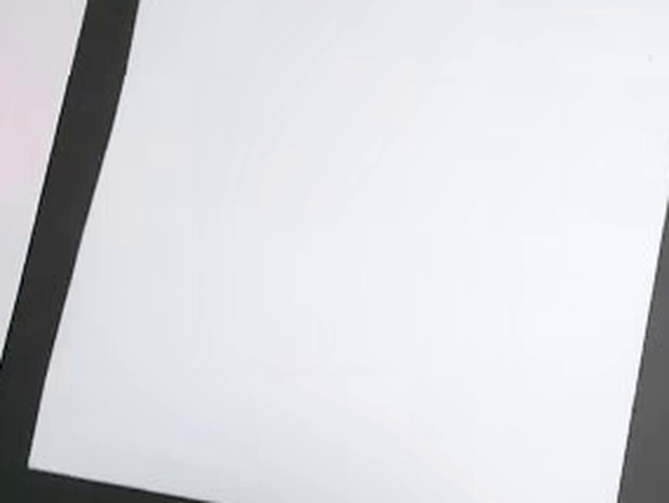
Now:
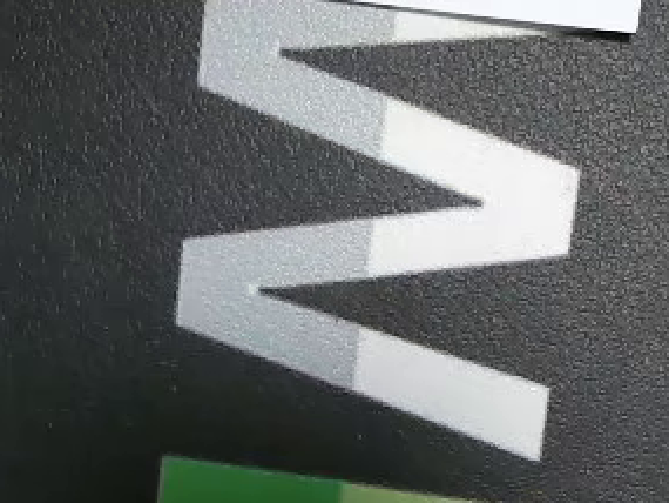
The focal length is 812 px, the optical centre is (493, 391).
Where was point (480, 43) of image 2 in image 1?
moved
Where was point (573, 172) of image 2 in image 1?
moved
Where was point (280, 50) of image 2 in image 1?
moved
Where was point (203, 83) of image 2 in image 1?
moved
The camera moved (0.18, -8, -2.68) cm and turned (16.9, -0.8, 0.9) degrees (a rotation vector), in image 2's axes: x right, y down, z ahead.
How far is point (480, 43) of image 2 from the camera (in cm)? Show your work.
Same point in image 1: it moved, so can't triangulate
Estimated depth ~ 9.5 cm
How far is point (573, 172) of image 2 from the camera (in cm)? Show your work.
Same point in image 1: it moved, so can't triangulate
Estimated depth ~ 9.6 cm
